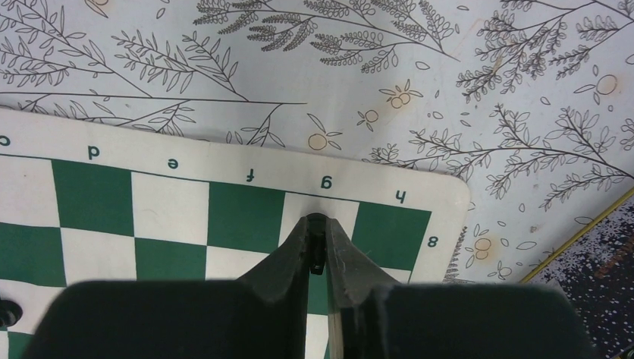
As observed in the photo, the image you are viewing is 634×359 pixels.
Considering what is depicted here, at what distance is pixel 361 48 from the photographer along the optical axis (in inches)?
5.56

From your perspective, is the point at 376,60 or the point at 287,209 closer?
the point at 376,60

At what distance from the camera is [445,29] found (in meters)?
0.139

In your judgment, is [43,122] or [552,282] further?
[552,282]

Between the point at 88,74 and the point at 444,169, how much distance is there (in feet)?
0.553

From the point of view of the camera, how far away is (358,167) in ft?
0.519

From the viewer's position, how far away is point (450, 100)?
14.9 cm

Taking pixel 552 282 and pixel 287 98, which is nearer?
pixel 287 98

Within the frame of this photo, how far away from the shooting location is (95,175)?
158 millimetres

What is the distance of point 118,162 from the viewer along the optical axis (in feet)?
0.510

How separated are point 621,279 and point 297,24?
18.3 centimetres

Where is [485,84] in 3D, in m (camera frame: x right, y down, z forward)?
(0.076, -0.043, 0.147)

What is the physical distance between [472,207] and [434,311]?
0.500ft

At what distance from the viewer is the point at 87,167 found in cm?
15.6

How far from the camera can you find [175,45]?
0.459 ft

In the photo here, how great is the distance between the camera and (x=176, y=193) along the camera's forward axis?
0.161 m

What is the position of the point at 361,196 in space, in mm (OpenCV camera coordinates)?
(22, 8, 163)

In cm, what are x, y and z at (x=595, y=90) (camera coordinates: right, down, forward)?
(12.8, -4.1, 14.8)

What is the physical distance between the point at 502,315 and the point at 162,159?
15.5 centimetres

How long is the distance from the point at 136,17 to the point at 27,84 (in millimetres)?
59

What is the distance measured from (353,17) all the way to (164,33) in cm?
8.0
